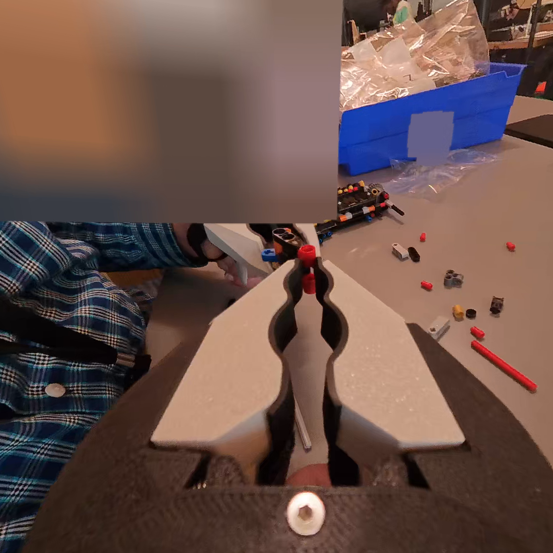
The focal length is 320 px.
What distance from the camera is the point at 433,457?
5.6cm

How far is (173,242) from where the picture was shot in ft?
1.115

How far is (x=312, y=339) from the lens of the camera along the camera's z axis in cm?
26.9

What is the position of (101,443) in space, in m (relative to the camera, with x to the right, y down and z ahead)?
(-0.034, 0.033, 0.065)

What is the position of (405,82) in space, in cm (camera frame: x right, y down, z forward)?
(21.1, -30.7, 51.0)

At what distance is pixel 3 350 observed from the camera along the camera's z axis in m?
0.188

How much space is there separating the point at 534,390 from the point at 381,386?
18.3 cm

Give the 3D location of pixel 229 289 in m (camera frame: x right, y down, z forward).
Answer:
(-0.049, 0.017, 0.365)

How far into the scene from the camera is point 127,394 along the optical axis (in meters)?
0.075

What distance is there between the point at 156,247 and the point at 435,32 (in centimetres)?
55.2

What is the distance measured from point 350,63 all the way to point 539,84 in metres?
2.362

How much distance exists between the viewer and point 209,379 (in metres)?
0.077

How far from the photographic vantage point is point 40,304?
23.8 centimetres

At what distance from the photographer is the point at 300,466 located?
0.188 m

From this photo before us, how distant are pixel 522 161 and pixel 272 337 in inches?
20.91

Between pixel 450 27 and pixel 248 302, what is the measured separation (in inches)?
24.89

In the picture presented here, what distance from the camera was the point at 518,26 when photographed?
6.498 ft
